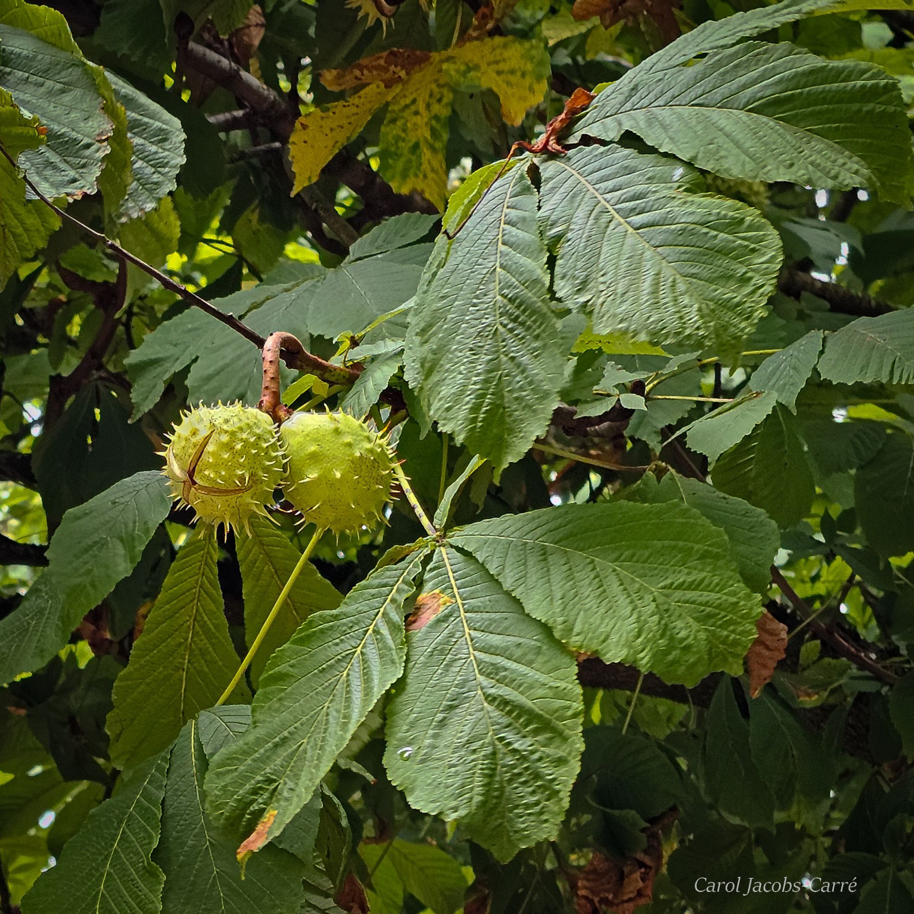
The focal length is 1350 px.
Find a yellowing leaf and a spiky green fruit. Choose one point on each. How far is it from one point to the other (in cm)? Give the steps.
Yellowing leaf: at (417, 107), depth ≈ 81.7 cm
Spiky green fruit: at (225, 462), depth ≈ 53.9 cm
Gap across the image ≈ 22.4 cm
Depth gap = 81.7 − 53.9 = 27.8 cm
Total distance = √(gap across the image² + depth gap²) = √(22.4² + 27.8²) = 35.7 cm
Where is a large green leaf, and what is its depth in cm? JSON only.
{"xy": [769, 118], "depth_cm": 50.6}
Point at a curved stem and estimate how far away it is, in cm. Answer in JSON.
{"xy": [270, 617], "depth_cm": 58.1}
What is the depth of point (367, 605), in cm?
51.9
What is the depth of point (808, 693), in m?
0.93
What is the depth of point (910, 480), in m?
0.76
